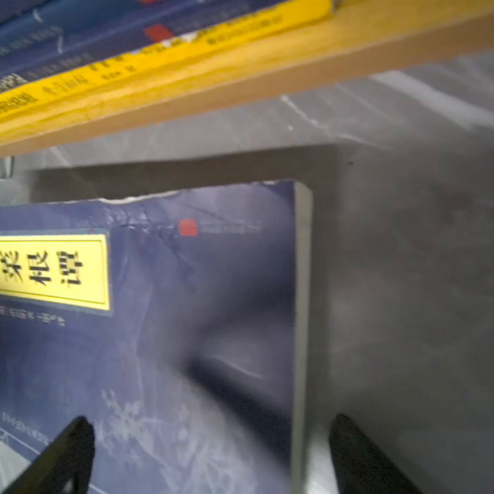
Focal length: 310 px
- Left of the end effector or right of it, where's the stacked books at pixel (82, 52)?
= left
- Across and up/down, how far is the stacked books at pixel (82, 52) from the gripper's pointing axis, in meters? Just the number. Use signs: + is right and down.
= [-0.035, -0.096]
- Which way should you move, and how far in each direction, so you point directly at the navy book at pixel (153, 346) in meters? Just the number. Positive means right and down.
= [-0.019, -0.009]
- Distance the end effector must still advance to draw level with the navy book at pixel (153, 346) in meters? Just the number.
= 0.026
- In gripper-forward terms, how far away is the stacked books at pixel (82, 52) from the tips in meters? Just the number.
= 0.043
